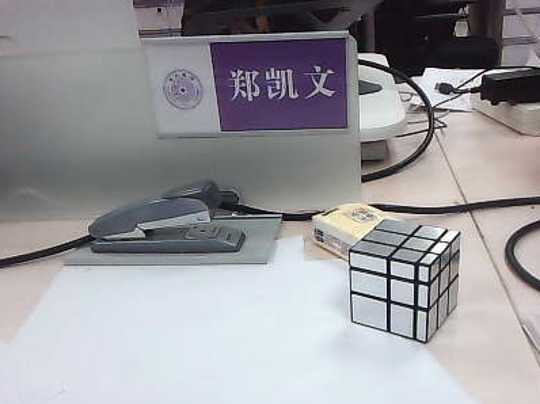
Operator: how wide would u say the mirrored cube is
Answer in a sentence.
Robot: It's about 7.6 centimetres across.
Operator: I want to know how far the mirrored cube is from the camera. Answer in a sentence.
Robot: It's roughly 38.8 centimetres from the lens.
